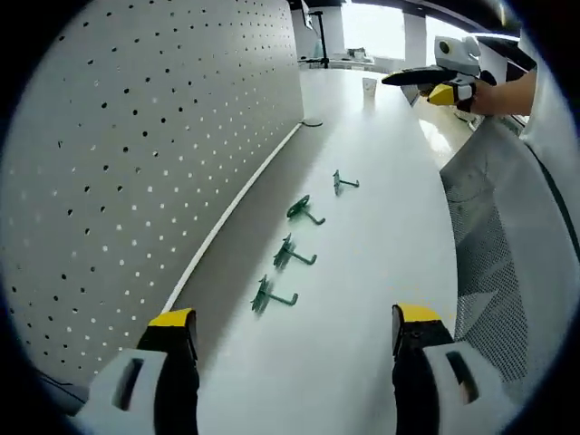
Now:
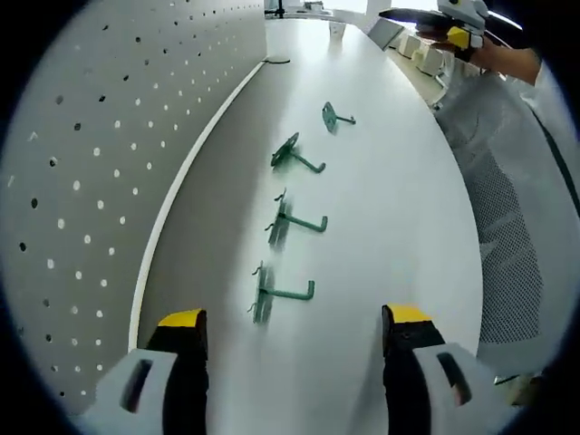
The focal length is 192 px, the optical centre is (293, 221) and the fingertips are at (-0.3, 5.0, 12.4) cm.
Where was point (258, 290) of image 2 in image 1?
[259, 291]
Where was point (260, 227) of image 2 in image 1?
[271, 256]
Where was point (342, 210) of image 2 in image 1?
[330, 252]
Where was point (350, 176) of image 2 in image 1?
[343, 229]
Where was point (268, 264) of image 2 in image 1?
[271, 279]
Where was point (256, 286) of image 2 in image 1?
[258, 289]
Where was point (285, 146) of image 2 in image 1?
[298, 204]
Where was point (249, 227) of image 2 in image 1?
[262, 261]
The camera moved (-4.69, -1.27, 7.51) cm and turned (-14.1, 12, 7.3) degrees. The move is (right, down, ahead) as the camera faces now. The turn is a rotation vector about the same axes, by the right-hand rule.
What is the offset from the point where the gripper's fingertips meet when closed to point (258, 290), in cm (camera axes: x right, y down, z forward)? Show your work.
Match in image 1: (259, 291)
Lens distortion: too large to triangulate
Estimated depth ≈ 13.1 cm
Right of the camera ≈ -2.5 cm
Down from the camera ≈ 5.0 cm
From the fingertips = (right, down, depth) − fingertips = (-2.5, 5.0, 13.1) − (-0.3, 5.0, 12.4) = (-2.2, 0.0, 0.7) cm
Would closing now pinch that exact spot? maybe
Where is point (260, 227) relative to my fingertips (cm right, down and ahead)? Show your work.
Match in image 1: (271, 256)
Lens distortion: small
Corrected for the turn = (271, 256) rotated by (14.1, -12, -7.3) degrees = (231, 214)
Shift in x = 231 − 260 = -29 px
Pixels from centre = 231 − 293 = -62 px
Depth = (focal length × move right − pixels from centre × move ahead) ÷ shift = (192 × (-4.69) − (-62) × 7.51) ÷ (-29) = (-900.48 − (-465.62)) ÷ (-29) = -434.86 ÷ (-29) = 15.0 cm
Right of the camera = (x − centre x) × depth ÷ focal length = (260 − 293) × 15.0 ÷ 192 = -2.6 cm
Down from the camera = (y − centre y) × depth ÷ focal length = (227 − 221) × 15.0 ÷ 192 = 0.5 cm
From the fingertips = (right, down, depth) − fingertips = (-2.6, 0.5, 15.0) − (-0.3, 5.0, 12.4) = (-2.3, -4.5, 2.6) cm
Would closing now pinch that exact spot? no
